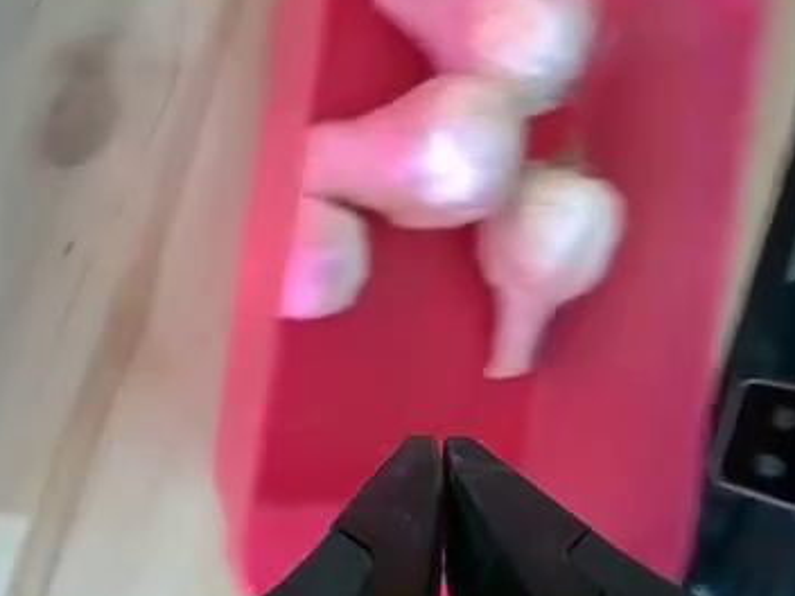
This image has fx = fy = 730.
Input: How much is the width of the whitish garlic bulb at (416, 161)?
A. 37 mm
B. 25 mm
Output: A
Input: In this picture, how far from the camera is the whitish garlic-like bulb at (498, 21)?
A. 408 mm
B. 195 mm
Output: B
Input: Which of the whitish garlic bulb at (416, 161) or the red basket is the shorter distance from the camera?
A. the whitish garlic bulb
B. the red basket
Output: A
